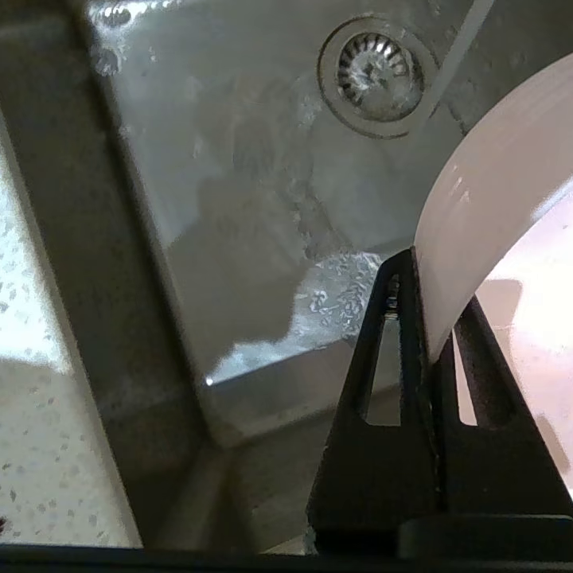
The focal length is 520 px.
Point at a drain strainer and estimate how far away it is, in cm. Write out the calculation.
Pixel: (376, 62)
Endpoints: (322, 52), (420, 97)
Apparent size = sqrt((420 - 322)**2 + (97 - 52)**2) = 108 px
Actual size ~ 10.0 cm
Depth = focal length * actual size / apparent size = 520 * 10.0 / 108 = 48.1 cm
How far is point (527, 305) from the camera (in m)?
0.183
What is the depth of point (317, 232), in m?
0.459
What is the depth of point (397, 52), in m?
0.490
